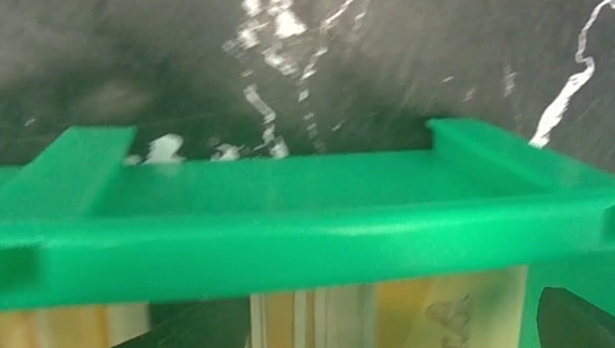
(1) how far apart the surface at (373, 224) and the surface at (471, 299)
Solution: roughly 79mm
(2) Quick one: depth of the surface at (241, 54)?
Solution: roughly 150mm
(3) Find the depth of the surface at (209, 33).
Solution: roughly 147mm
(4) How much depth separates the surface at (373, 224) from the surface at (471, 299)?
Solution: roughly 66mm
